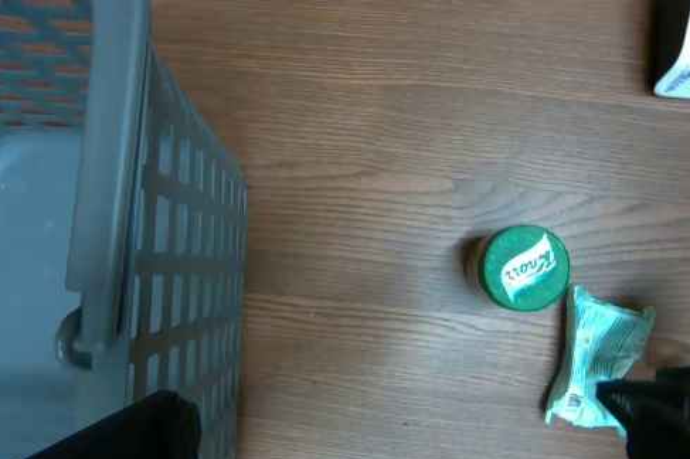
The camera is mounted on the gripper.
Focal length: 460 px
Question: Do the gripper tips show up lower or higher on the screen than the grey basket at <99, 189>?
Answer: lower

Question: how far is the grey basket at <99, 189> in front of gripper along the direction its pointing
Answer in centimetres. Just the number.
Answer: 7.2

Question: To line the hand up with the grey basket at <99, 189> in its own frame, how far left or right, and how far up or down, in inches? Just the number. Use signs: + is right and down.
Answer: (-3.9, -1.0)

